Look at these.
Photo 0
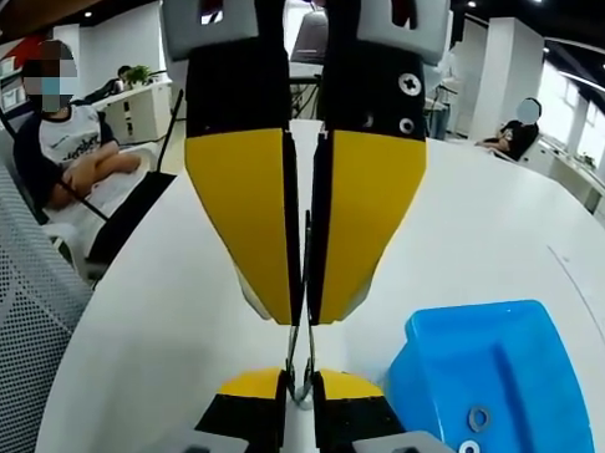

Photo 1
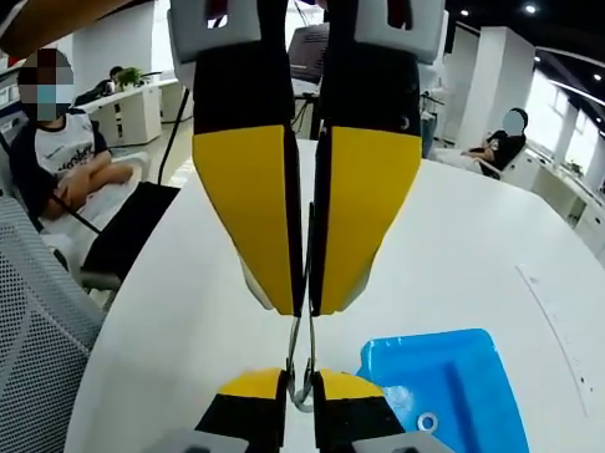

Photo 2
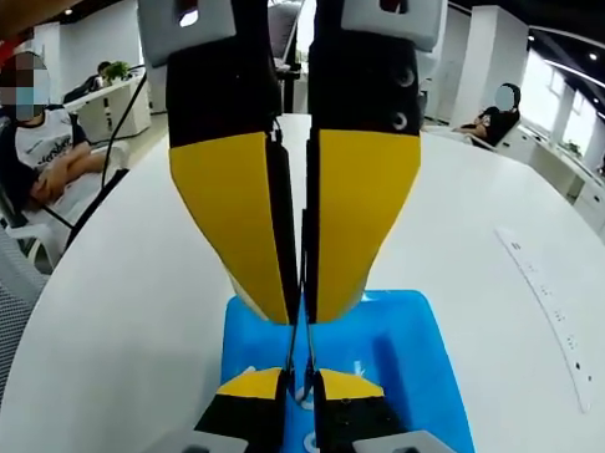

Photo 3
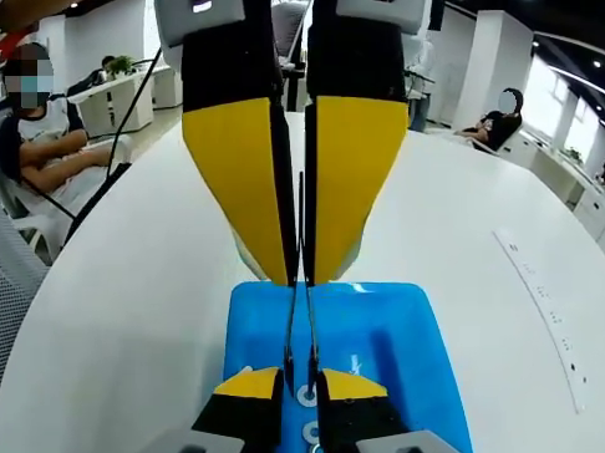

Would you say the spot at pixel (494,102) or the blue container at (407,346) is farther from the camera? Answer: the spot at pixel (494,102)
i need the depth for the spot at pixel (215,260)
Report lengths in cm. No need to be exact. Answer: about 23 cm
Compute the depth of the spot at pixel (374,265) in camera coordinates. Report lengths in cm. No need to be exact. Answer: about 25 cm
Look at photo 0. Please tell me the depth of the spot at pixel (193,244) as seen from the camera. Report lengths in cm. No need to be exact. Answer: about 23 cm
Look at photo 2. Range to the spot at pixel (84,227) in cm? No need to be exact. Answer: about 25 cm
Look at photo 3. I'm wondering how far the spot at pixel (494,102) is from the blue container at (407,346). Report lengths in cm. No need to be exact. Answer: about 439 cm
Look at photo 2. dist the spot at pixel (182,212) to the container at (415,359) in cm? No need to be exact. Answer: about 28 cm
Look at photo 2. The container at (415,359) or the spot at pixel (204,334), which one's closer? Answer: the container at (415,359)
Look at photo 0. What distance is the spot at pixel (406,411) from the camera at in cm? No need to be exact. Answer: about 11 cm
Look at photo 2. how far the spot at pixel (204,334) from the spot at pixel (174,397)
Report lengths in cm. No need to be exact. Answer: about 5 cm
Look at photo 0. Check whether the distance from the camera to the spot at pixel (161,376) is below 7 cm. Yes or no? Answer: no
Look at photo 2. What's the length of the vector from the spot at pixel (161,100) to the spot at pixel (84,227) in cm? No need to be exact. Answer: about 416 cm
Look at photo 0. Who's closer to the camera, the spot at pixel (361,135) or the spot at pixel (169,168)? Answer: the spot at pixel (361,135)
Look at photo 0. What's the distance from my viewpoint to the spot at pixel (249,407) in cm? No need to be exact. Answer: about 7 cm
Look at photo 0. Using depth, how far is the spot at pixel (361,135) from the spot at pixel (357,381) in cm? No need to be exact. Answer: about 8 cm
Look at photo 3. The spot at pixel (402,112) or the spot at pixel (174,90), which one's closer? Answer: the spot at pixel (402,112)
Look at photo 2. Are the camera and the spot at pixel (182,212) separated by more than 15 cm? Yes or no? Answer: yes
